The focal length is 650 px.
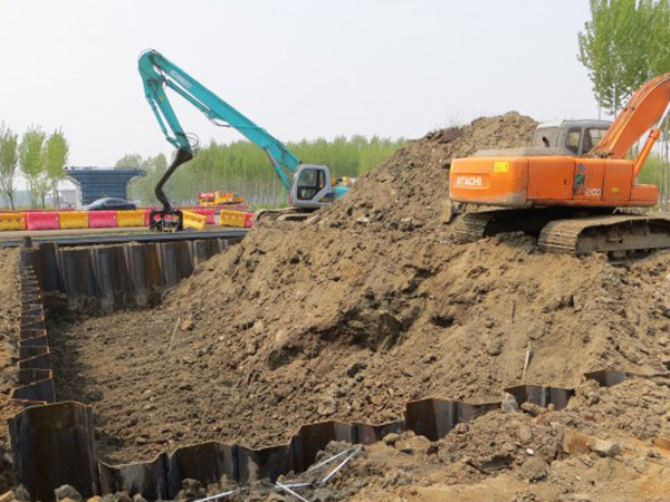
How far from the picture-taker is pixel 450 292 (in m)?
8.12

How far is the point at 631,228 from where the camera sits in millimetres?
8547

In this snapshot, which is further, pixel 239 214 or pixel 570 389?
pixel 239 214

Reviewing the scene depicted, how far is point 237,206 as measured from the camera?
39844mm

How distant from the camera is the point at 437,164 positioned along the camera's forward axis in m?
12.2

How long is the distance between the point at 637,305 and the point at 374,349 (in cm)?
299

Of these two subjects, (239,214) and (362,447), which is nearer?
(362,447)

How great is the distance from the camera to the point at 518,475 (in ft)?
13.5

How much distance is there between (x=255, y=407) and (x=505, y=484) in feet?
12.5

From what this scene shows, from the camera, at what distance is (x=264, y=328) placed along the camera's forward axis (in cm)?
911

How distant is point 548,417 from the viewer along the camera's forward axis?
16.1ft

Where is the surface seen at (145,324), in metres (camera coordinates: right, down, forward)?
(-3.33, 1.29, 11.45)

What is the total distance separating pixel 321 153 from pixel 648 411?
5523 cm

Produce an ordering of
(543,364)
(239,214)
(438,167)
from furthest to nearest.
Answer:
(239,214), (438,167), (543,364)

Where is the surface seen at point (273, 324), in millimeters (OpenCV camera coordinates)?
(-868, 1024, 9102)

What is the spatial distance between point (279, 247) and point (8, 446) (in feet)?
24.0

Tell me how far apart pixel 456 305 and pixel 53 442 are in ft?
16.2

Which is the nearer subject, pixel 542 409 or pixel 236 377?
pixel 542 409

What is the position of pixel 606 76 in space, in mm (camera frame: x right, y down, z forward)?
(8799, -5655, 21031)

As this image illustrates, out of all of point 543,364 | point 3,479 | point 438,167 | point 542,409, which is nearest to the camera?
point 3,479

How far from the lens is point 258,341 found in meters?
8.85

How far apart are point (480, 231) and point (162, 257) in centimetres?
720

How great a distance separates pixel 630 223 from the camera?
8414 mm
